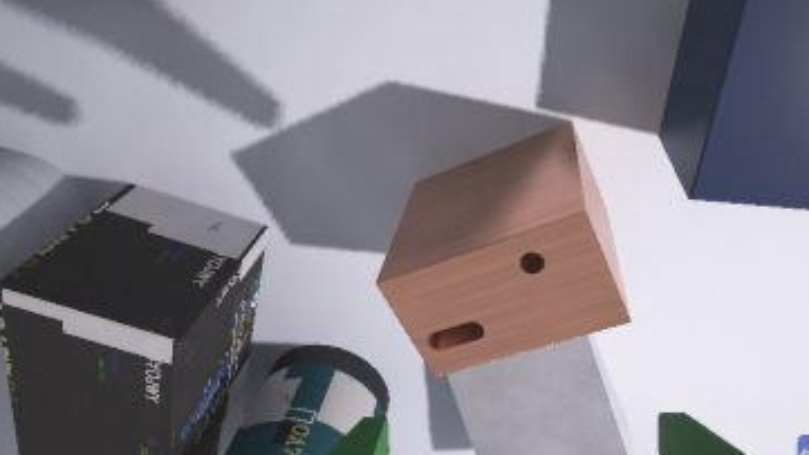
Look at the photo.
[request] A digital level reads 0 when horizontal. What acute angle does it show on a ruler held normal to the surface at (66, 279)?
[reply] 0 degrees.
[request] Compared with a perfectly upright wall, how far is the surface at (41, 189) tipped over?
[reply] 8 degrees.
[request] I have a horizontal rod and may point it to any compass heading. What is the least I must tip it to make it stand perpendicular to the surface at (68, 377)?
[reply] 90 degrees.
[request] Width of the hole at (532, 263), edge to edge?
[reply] 0.008 m.
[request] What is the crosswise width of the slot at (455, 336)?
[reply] 0.008 m.
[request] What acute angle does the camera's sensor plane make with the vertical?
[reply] 59 degrees.
